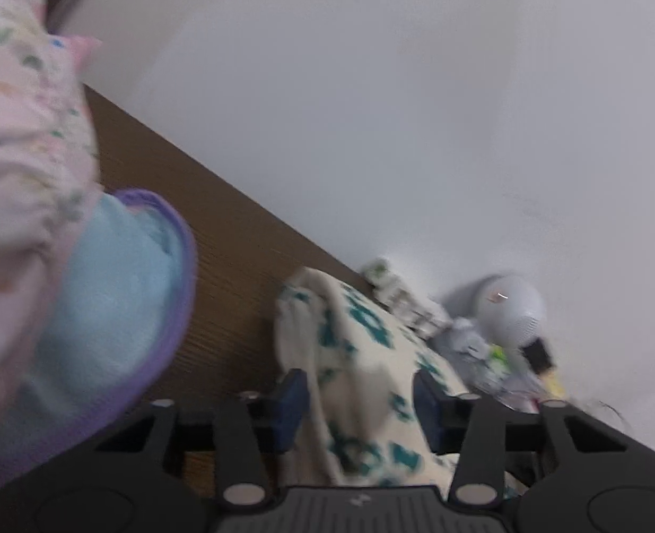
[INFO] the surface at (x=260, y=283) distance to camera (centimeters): 24.4
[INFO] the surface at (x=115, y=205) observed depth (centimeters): 15.1
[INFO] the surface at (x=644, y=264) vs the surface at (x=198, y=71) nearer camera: surface at (x=198, y=71)
